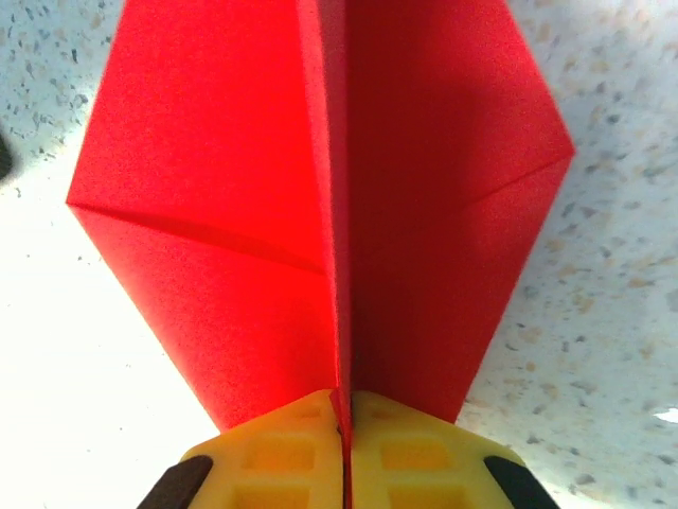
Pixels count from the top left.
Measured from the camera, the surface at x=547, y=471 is 90 millimeters away.
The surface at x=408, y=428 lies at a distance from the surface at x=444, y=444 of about 7 millimeters.
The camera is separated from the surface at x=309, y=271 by 82 millimeters.
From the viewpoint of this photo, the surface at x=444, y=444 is 68 millimeters away.
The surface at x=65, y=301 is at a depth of 141 millimeters.
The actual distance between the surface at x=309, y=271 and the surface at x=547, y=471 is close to 68 millimeters.
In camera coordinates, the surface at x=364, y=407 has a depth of 80 millimeters.
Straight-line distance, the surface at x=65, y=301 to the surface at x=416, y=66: 136 millimeters.
